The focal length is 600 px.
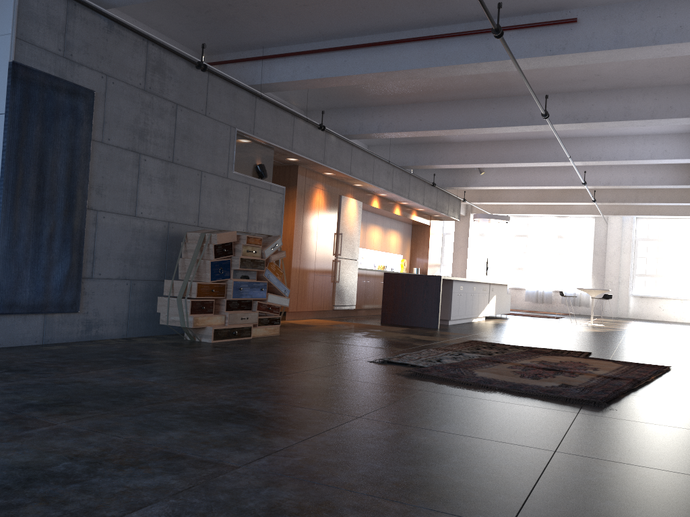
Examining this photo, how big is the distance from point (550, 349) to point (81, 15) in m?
6.74

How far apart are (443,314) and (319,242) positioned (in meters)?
2.90

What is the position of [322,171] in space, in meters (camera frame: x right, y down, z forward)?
(-0.87, -1.82, 10.81)

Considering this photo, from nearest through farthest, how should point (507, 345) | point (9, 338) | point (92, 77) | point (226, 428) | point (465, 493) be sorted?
point (465, 493), point (226, 428), point (9, 338), point (92, 77), point (507, 345)

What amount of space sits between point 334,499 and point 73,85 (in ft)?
17.0

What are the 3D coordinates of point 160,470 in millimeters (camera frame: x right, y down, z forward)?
(-824, 784, 2346)

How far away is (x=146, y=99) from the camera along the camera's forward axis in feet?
21.6

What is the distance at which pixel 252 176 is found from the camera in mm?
8578

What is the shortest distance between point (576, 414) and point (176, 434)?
2.55m

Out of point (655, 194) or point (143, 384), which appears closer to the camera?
point (143, 384)

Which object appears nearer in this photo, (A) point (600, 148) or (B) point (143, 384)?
(B) point (143, 384)

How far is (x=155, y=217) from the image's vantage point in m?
6.81

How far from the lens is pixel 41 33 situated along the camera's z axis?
5.44 meters

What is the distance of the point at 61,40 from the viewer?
18.5 ft

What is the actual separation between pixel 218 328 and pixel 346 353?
147cm

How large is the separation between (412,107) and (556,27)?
405cm

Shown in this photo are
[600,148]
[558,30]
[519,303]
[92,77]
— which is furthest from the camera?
[519,303]

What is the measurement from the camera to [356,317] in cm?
1251

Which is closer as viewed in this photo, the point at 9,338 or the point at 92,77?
the point at 9,338

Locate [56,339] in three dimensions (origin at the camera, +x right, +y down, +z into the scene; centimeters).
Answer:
(-302, 66, 575)

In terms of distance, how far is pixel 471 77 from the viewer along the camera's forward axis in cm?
906

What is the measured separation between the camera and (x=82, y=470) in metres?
2.29

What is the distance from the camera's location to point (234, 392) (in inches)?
156
